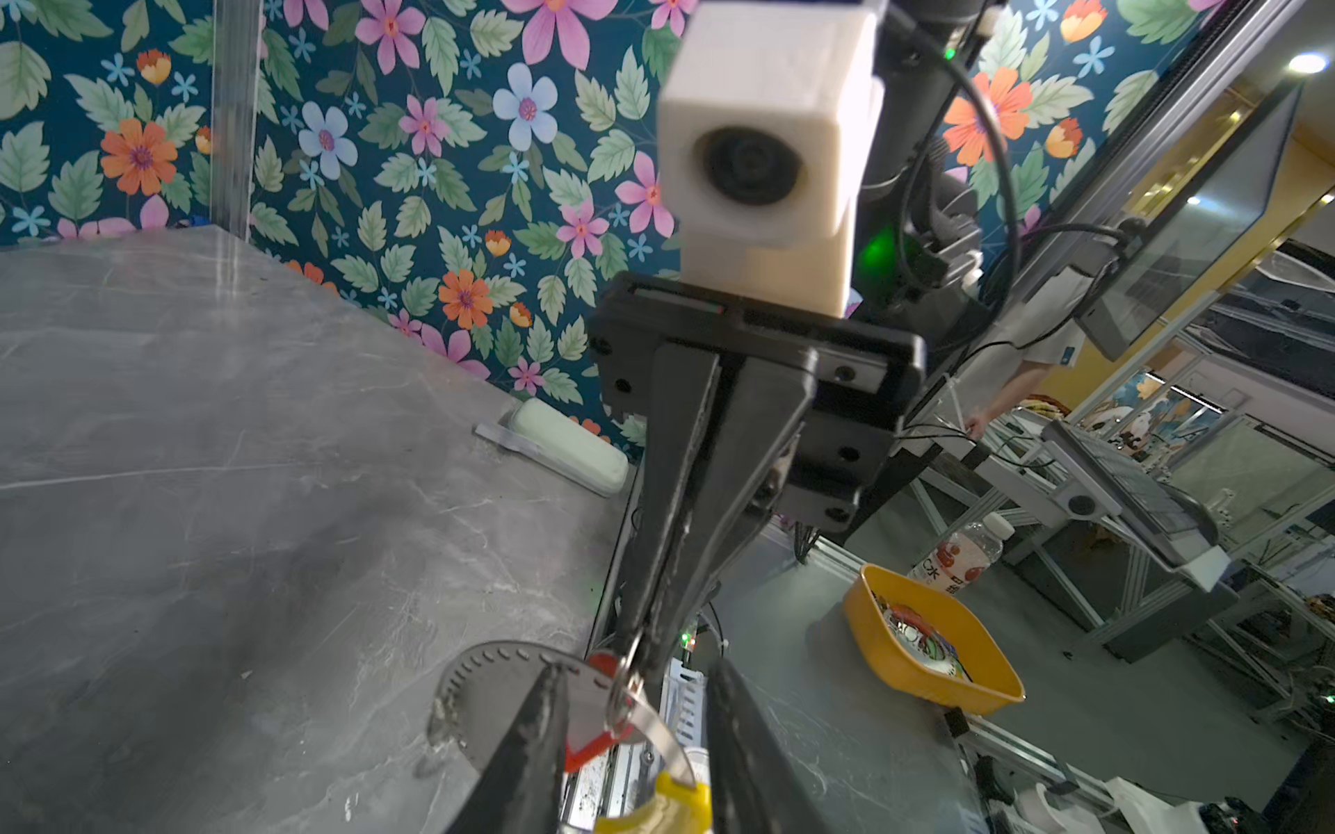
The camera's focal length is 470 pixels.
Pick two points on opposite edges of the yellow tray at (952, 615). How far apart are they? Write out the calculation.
Physical size: about 26.5 cm
Edge pixels: (844, 610), (1020, 680)
Size in pixels = sqrt((1020 - 844)^2 + (680 - 610)^2) = 189 px
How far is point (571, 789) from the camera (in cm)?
6.3
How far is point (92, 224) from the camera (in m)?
0.564
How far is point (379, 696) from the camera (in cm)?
35.3
